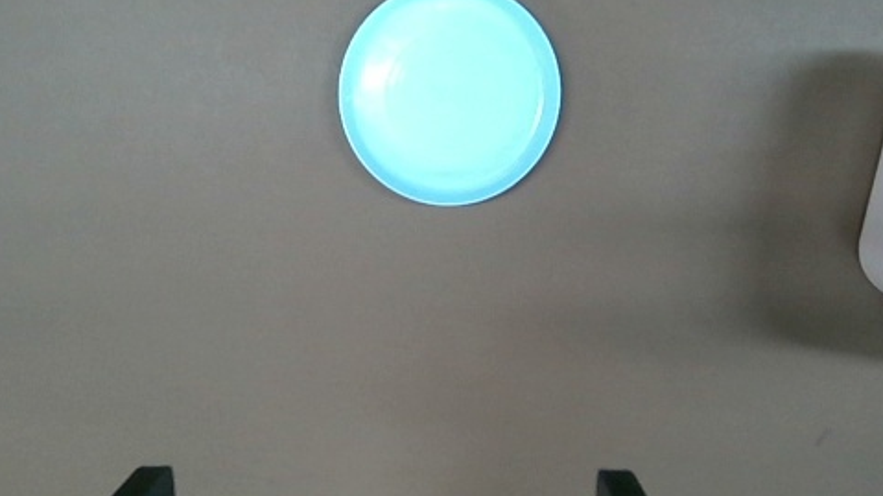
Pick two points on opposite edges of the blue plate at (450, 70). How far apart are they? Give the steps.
Physical size ≈ 18.4 cm
Opposite edges: (340, 93), (559, 93)
Apparent size = 559 − 340 = 219 px
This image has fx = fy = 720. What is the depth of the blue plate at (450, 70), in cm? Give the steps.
Distance from the camera = focal length × physical size / apparent size = 720 × 18.4 / 219 = 60.5 cm
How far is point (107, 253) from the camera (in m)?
0.652
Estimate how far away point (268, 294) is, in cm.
65.0
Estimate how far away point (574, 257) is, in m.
0.629
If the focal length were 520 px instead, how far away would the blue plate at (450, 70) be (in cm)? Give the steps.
Distance from the camera = focal length × physical size / apparent size = 520 × 18.4 / 219 = 43.7 cm
